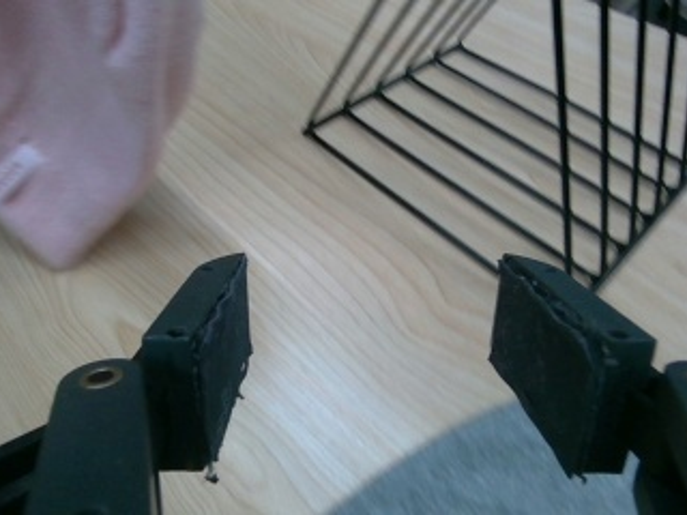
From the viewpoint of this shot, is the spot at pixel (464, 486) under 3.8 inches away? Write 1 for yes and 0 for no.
0

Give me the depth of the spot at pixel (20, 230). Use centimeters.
Roughly 22.7 centimeters from the viewpoint.

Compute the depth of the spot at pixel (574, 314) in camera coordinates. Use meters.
0.078 meters, roughly.

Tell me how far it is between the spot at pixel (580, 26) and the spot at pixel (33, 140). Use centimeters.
The distance is about 41.6 centimeters.

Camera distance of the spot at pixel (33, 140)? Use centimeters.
Approximately 21.0 centimeters.

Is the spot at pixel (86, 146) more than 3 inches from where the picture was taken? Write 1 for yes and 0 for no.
1

